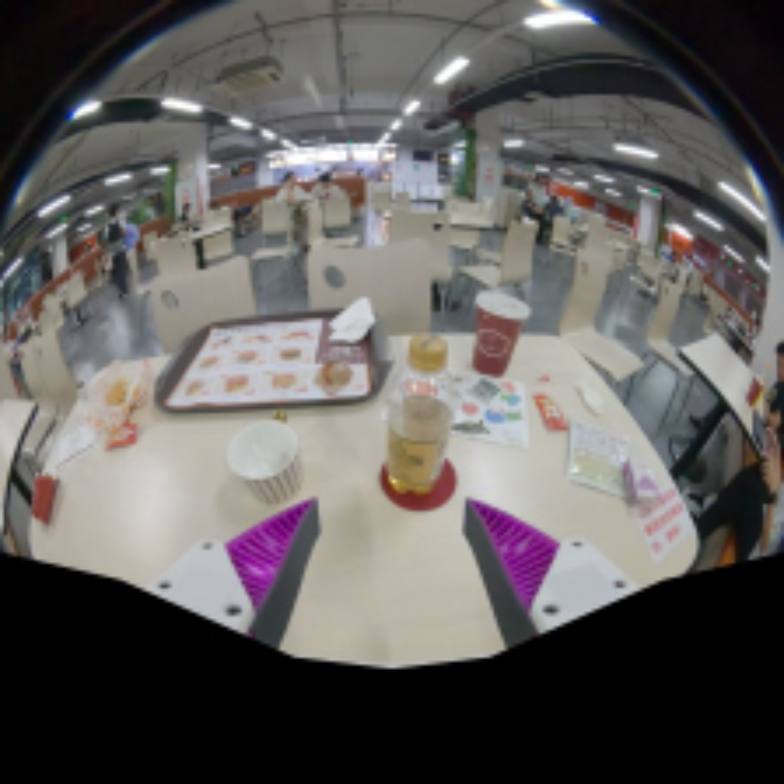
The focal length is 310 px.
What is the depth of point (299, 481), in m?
0.319
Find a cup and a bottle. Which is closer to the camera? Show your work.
Cup: at (264, 456), depth ≈ 32.5 cm
Bottle: at (421, 418), depth ≈ 23.8 cm
Compare the depths: 23.8 < 32.5
Closer: bottle
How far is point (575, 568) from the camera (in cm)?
7.1
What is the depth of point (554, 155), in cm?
465.4
